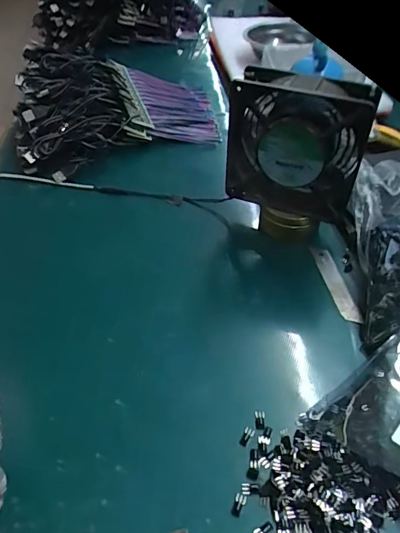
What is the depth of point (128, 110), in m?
0.512
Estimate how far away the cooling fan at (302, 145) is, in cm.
38.3
